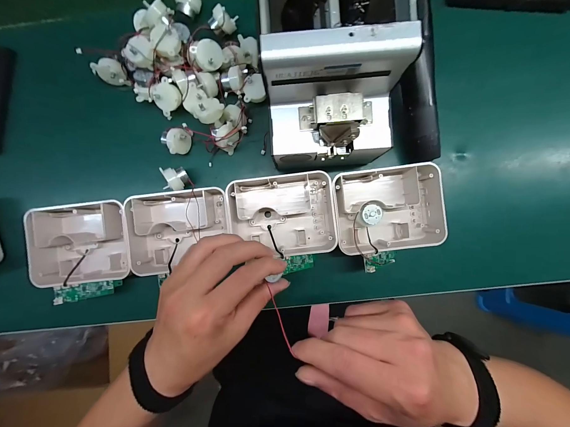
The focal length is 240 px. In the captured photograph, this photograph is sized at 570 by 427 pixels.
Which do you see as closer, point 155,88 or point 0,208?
point 155,88

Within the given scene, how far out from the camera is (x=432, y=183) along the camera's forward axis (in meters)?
0.294

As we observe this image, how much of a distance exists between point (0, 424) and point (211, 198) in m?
1.013

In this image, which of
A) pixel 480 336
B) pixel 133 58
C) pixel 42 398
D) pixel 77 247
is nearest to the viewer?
pixel 133 58

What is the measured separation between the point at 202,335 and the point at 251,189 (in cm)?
18.8

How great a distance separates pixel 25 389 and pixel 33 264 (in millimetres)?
725

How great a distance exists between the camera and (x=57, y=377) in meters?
0.710

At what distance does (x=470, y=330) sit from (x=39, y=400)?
148.0cm

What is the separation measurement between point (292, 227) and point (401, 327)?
0.590ft

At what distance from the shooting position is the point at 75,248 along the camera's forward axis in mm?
331

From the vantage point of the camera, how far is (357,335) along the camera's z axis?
17.4cm

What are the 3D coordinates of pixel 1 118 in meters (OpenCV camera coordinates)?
(-0.408, -0.136, 0.347)

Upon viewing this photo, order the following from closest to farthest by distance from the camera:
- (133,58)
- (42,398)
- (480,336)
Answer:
(133,58)
(42,398)
(480,336)

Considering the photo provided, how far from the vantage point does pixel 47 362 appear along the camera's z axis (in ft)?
2.357

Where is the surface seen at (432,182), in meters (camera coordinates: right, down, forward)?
(0.180, -0.037, 0.294)

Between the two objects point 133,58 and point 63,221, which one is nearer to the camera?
point 133,58

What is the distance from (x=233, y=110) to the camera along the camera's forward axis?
303mm

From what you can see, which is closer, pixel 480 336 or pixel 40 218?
pixel 40 218

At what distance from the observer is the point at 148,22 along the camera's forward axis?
0.956 ft

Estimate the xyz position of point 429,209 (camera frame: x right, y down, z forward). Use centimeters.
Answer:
(18.5, -0.5, 30.9)

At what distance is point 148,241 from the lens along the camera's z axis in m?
0.330

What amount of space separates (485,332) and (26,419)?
60.84 inches

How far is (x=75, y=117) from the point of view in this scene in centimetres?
37.3
